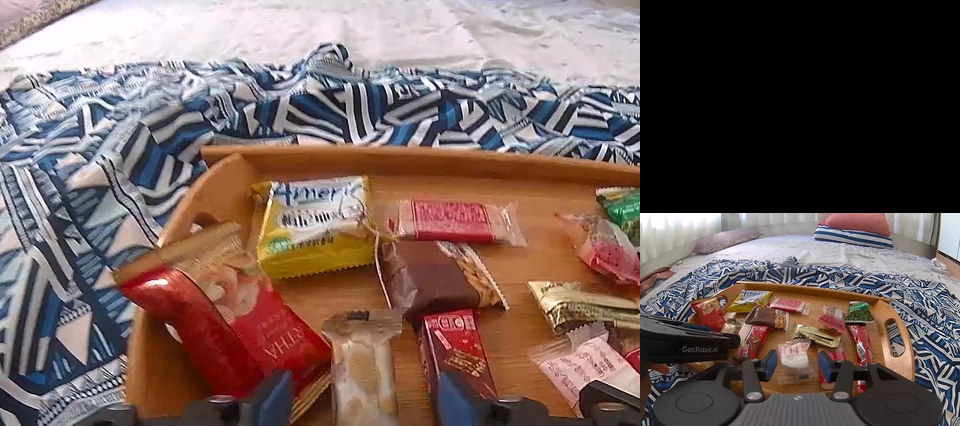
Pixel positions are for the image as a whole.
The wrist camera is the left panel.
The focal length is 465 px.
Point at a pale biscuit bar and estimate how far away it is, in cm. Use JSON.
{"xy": [365, 390], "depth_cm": 17.1}
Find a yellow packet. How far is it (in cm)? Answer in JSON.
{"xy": [316, 235], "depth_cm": 23.7}
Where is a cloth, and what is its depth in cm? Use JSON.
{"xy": [30, 223], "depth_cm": 27.1}
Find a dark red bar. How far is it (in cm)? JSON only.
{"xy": [458, 353], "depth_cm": 19.3}
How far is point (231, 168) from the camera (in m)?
0.28
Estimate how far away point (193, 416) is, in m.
0.09
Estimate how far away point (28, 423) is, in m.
0.17
